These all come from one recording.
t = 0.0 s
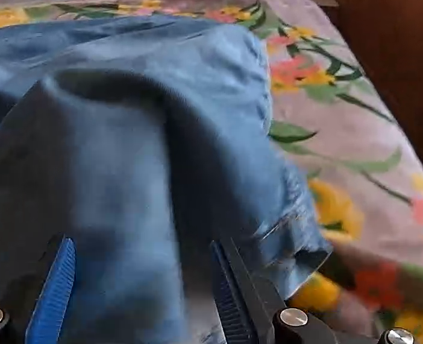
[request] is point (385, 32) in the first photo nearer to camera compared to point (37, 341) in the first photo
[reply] nope
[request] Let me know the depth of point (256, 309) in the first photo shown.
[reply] 88 mm
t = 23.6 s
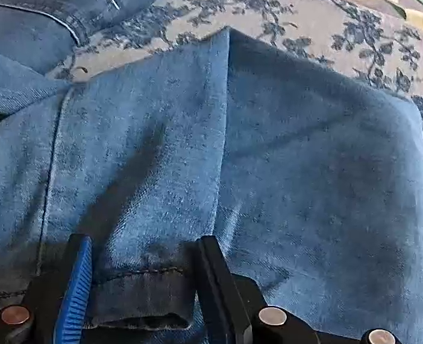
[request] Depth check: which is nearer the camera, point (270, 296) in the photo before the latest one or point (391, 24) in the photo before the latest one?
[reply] point (270, 296) in the photo before the latest one
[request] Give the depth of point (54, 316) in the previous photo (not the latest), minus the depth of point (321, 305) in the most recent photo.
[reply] -57 mm
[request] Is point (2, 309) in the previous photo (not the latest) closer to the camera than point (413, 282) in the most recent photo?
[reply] yep
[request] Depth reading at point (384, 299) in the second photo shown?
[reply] 144 mm
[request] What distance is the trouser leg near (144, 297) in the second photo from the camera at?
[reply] 118 mm
